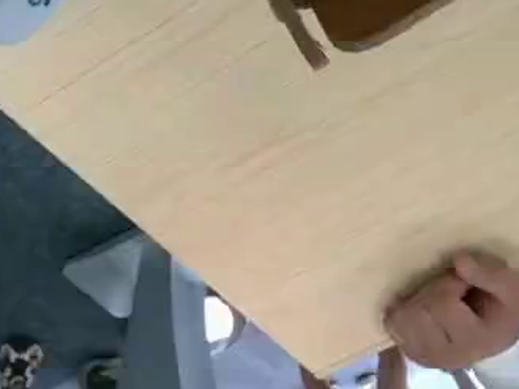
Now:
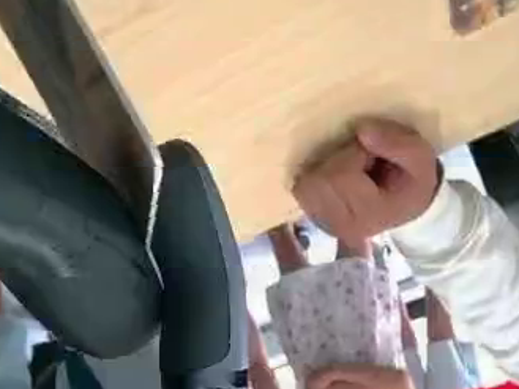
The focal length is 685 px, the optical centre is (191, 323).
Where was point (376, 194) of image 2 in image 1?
[474, 322]
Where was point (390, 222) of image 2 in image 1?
[487, 351]
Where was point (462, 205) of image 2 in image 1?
out of view
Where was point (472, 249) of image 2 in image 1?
out of view
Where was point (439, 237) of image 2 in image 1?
out of view
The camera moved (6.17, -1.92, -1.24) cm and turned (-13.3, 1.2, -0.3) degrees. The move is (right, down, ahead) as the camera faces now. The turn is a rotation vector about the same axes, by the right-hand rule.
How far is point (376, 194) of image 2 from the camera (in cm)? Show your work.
In image 1: (474, 322)
Lens distortion: small
Without the rotation = (474, 322) rotated by (13.3, -1.2, 0.3) degrees = (465, 162)
Disparity in x = 465 − 376 = 89 px
Pixels from centre = 465 − 191 = 274 px
Depth = (focal length × move right − pixels from centre × move ahead) / disparity = (685 × 6.17 − 274 × (-1.24)) / 89 = (4226.45 − (-339.76)) / 89 = 4566.21 / 89 = 51.3 cm
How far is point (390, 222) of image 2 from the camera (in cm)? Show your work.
In image 1: (487, 351)
Lens distortion: small
Without the rotation = (487, 351) rotated by (13.3, -1.2, 0.3) degrees = (475, 192)
Disparity in x = 475 − 390 = 85 px
Pixels from centre = 475 − 191 = 284 px
Depth = (focal length × move right − pixels from centre × move ahead) / disparity = (685 × 6.17 − 284 × (-1.24)) / 85 = (4226.45 − (-352.16)) / 85 = 4578.61 / 85 = 53.9 cm
